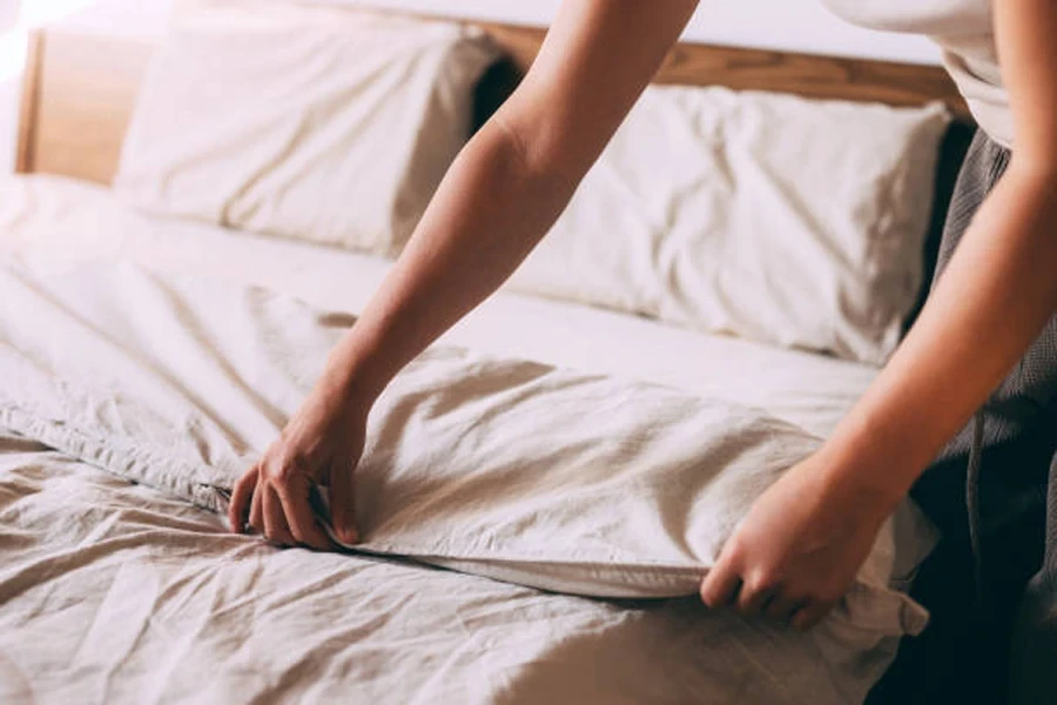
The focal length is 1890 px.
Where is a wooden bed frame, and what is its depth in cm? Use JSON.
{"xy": [114, 72], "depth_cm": 328.8}
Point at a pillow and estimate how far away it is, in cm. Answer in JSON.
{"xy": [753, 217], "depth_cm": 249.5}
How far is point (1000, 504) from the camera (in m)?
1.78
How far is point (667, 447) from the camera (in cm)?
164.7
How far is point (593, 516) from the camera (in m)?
1.55
